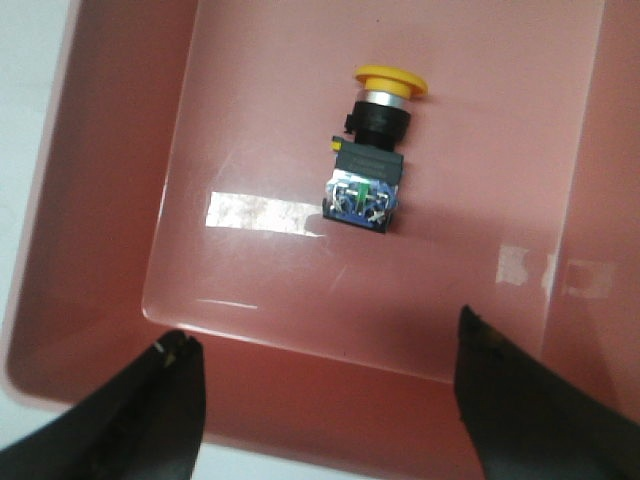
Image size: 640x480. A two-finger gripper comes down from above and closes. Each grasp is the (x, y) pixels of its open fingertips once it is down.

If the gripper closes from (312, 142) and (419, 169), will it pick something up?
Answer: Yes

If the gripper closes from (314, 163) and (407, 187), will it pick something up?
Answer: Yes

